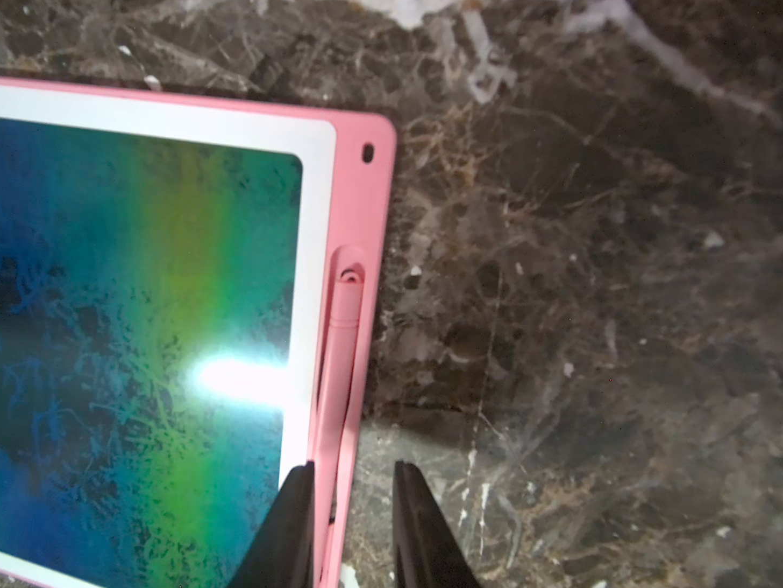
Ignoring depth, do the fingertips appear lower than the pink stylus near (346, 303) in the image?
Yes
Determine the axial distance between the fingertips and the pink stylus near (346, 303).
1.1 in
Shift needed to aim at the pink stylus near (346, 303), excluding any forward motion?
Left by 0.1 in, up by 1.4 in
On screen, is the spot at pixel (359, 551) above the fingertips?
No
